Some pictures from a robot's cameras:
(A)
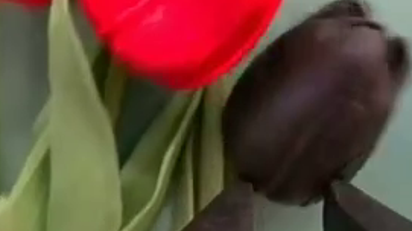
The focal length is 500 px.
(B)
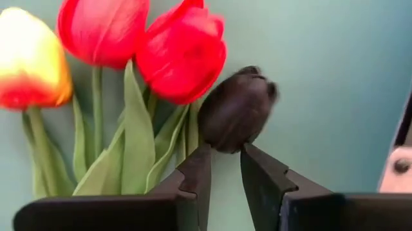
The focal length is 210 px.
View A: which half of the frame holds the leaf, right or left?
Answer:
left
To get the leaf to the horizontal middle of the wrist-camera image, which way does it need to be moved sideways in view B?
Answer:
right
